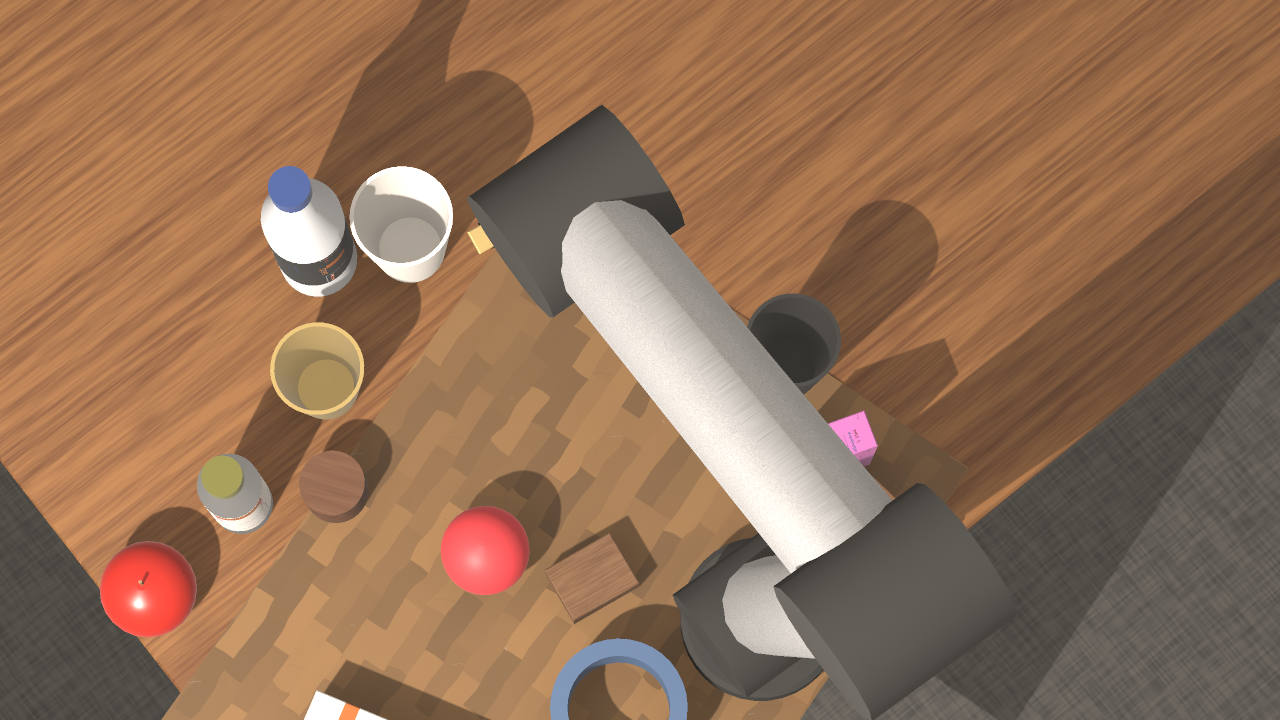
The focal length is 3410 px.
camera-to-block at (592, 578) distance: 2.56 meters
camera-to-bottle at (308, 233) distance: 2.47 meters
camera-to-cylinder at (333, 486) distance: 2.56 meters
camera-to-pixel (755, 255) distance: 2.64 meters
